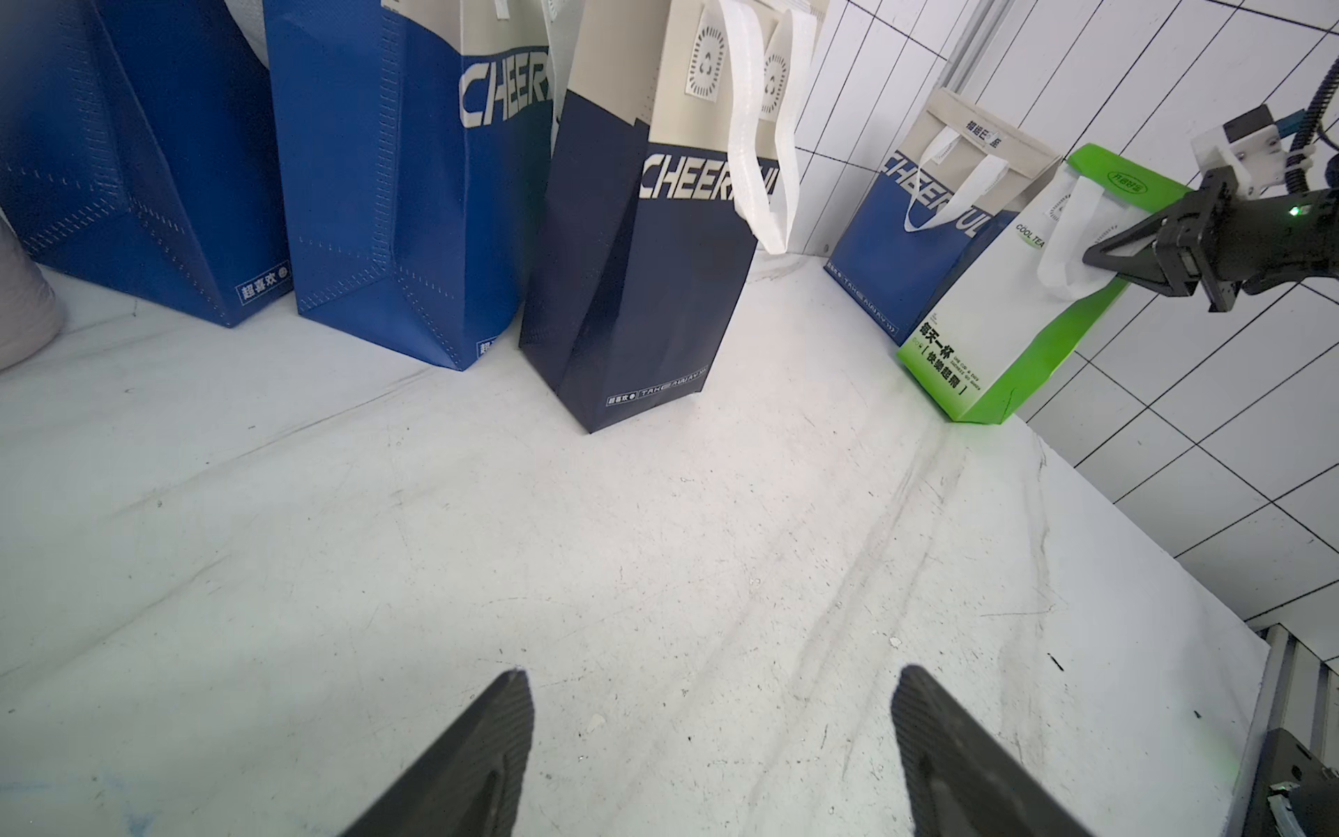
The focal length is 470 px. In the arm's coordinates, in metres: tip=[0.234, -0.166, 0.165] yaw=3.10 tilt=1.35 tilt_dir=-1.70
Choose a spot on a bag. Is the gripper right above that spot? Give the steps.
Bag: pixel (671, 167)
Going straight down, the gripper lands: below the image
Error right in the image ~ -0.021 m
Error up in the image ~ 0.226 m
Image right, in the arm's axes = (cos(yaw), sin(yaw)) = (cos(3.10), sin(3.10)) = (-0.999, 0.042)
Image up, in the arm's axes = (-sin(yaw), cos(yaw)) = (-0.042, -0.999)
Move = error right * image right + error up * image up = -0.021 * (-0.999, 0.042) + 0.226 * (-0.042, -0.999) = (0.011, -0.227) m
Target = tip + move = (0.234, -0.166) + (0.011, -0.227) = (0.245, -0.393) m
Length of the move = sqrt(0.011**2 + (-0.227)**2) = 0.227 m
Lined up (within 0.02 m)? 0.227 >= 0.02, so no
